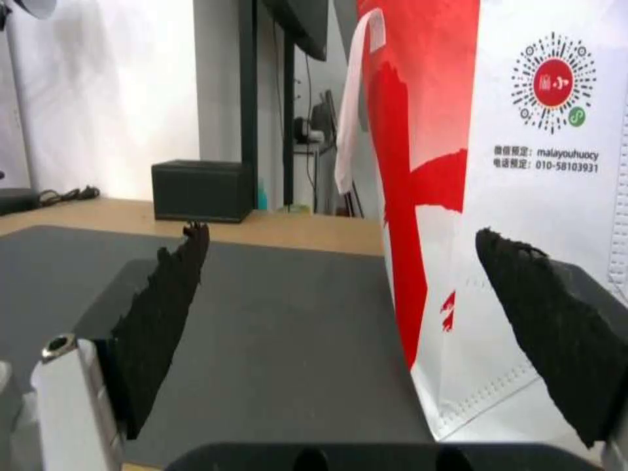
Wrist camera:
(1) I'm trying to tell which is farther from the camera, point (249, 152) or point (460, 189).
Solution: point (249, 152)
(2) I'm trying to tell which is farther from the camera, point (541, 339) or point (104, 153).
Solution: point (104, 153)
(3) I'm trying to tell which is farther from the camera, point (44, 399) or point (453, 122).
Solution: point (453, 122)
(4) How far does point (440, 31) lie from the point of view of this shot in cm?
Solution: 21.0
